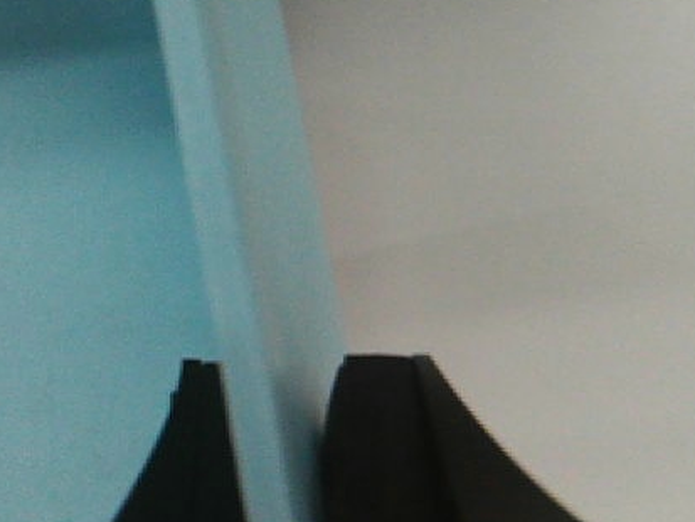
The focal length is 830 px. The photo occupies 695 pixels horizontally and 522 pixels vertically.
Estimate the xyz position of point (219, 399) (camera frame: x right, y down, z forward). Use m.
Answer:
(-0.015, 0.016, 0.099)

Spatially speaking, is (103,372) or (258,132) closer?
(258,132)

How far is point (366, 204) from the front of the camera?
0.260m

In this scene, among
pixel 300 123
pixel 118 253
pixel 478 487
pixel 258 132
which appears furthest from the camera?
pixel 300 123

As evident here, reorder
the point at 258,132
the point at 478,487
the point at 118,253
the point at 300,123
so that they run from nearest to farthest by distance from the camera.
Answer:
the point at 478,487
the point at 258,132
the point at 118,253
the point at 300,123

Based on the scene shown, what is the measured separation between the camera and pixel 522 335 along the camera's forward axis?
0.872 ft

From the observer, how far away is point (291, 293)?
124 mm

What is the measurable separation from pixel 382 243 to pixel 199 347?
8.4 cm

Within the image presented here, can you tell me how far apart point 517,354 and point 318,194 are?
80mm

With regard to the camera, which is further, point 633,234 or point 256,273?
point 633,234

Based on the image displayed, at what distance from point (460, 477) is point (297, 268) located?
2.50 inches

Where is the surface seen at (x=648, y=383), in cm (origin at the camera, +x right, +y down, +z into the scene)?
(9.2, 3.7, 26.3)

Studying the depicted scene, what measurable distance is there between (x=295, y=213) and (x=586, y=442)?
0.147m

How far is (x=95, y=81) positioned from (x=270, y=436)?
138 millimetres

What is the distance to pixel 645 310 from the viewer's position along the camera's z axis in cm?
26.2

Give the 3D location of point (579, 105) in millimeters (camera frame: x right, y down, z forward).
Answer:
(73, -49, 260)

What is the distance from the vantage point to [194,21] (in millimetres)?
86

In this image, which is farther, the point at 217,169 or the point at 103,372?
the point at 103,372

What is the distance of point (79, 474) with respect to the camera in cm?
19.2

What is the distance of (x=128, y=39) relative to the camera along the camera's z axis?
195 millimetres

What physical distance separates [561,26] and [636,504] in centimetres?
15.0

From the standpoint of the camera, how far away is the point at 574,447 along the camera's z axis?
0.875ft

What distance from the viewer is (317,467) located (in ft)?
0.292
